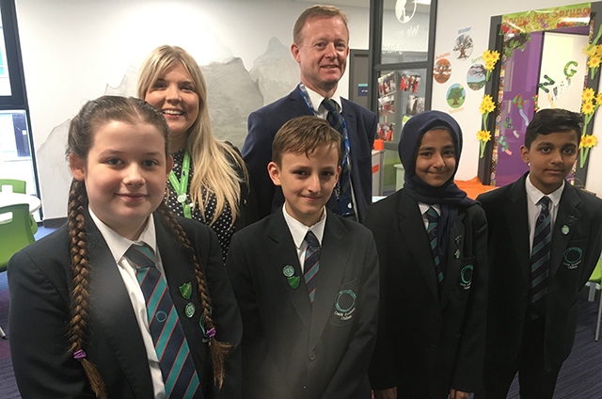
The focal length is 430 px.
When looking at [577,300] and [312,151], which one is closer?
[312,151]

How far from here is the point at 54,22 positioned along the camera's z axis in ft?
16.6

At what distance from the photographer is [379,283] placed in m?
1.44

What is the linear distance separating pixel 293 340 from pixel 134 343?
1.60ft

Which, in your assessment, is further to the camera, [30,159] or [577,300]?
[30,159]

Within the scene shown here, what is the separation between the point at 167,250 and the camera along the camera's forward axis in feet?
3.55

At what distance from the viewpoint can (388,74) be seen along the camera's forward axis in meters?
5.32

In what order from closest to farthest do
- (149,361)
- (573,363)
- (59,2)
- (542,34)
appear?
(149,361), (573,363), (542,34), (59,2)

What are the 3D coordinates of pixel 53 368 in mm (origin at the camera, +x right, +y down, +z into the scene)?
(-510, 347, 889)

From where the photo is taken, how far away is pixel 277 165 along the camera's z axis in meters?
1.43

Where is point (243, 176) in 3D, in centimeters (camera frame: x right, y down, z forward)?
(-21, -8, 158)

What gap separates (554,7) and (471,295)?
310cm

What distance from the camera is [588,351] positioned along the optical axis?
2891 mm

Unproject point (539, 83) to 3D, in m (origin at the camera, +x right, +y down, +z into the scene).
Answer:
(2.12, -1.03, 3.84)

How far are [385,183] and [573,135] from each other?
418 centimetres

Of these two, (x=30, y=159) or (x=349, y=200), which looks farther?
(x=30, y=159)

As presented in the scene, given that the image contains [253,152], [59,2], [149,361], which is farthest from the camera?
[59,2]

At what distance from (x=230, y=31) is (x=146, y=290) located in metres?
5.98

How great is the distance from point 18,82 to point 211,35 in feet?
8.25

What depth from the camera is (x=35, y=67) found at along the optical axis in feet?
16.6

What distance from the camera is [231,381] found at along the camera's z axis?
114 centimetres

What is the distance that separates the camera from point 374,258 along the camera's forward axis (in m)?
1.38

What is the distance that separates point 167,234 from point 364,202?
956 millimetres
